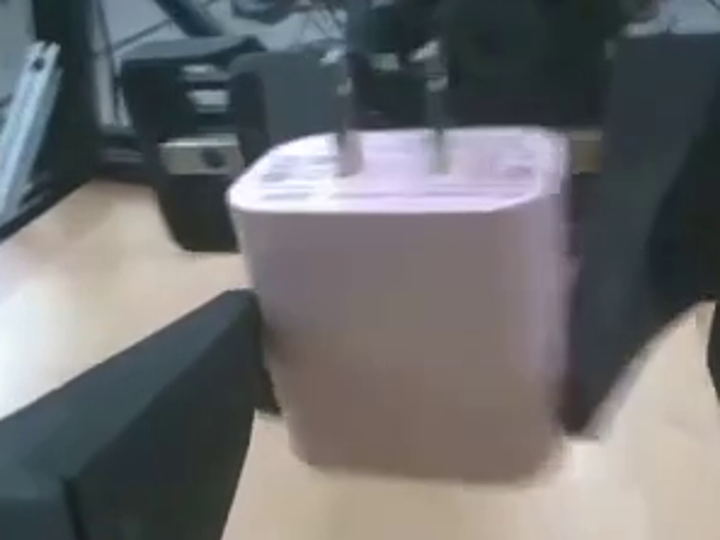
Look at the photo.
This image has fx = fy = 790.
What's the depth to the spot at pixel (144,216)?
0.598 meters
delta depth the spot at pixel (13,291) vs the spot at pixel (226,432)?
0.407 meters
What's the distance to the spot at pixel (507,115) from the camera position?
0.179 meters
